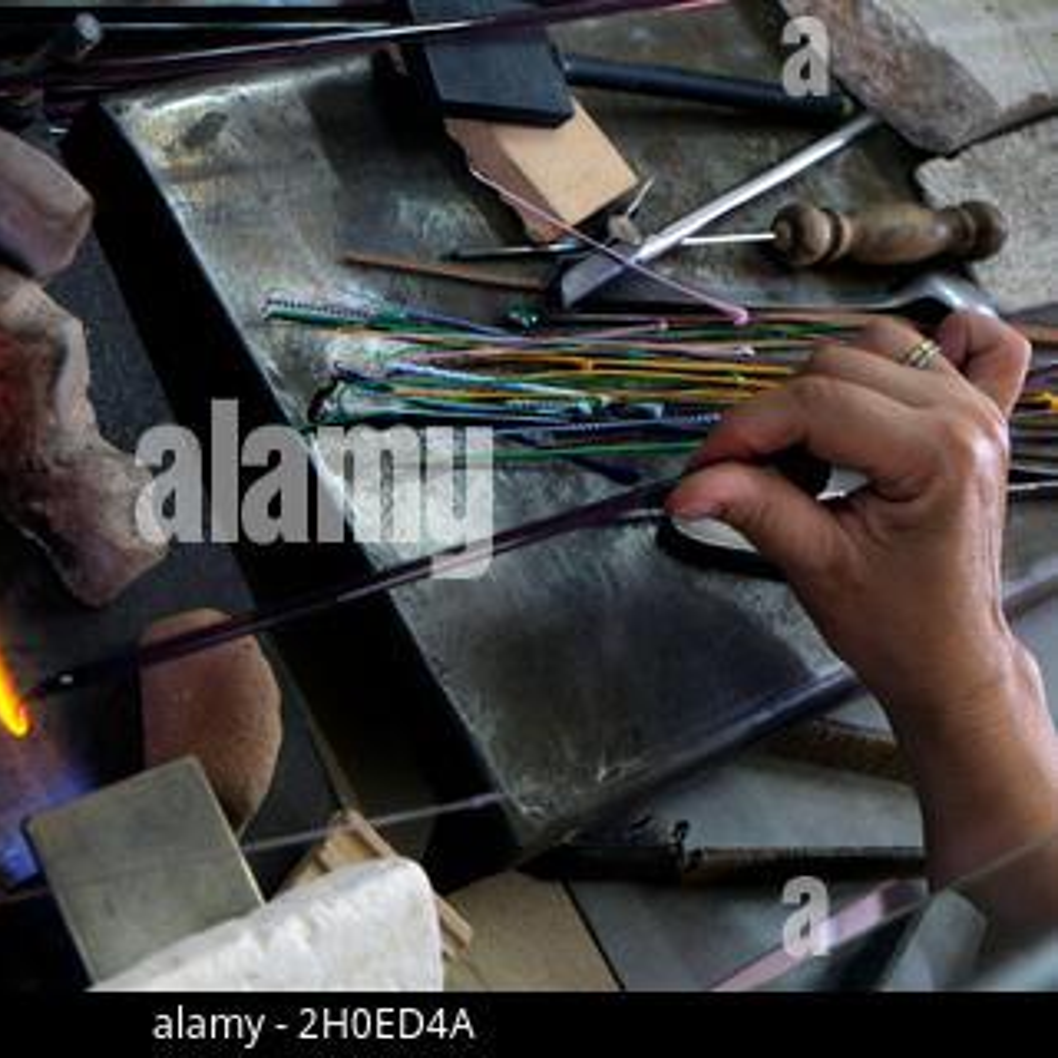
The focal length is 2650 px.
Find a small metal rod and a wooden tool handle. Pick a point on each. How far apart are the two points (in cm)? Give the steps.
Small metal rod: pixel (355, 590), depth ~ 93.5 cm
Wooden tool handle: pixel (887, 233), depth ~ 113.1 cm
Difference across the image ~ 27.3 cm
Depth difference = 113.1 - 93.5 = 19.6 cm
Distance = sqrt(difference across the image**2 + depth difference**2) = sqrt(27.3**2 + 19.6**2) = 33.6 cm
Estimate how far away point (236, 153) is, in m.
1.057
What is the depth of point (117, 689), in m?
0.921
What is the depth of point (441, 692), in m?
0.971
